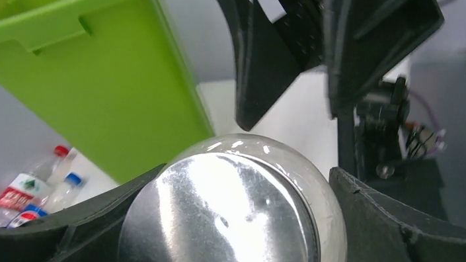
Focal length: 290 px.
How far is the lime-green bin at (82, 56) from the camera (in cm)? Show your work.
True span ≈ 24.4 cm
Edge pixels: (19, 99), (176, 44)
Span in pixels = √((176 - 19)² + (99 - 44)²) = 166 px
Distance from the camera = focal length × true span / span in pixels = 290 × 24.4 / 166 = 42.6 cm
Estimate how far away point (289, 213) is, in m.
0.071
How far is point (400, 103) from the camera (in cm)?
45.6
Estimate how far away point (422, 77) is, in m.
0.666
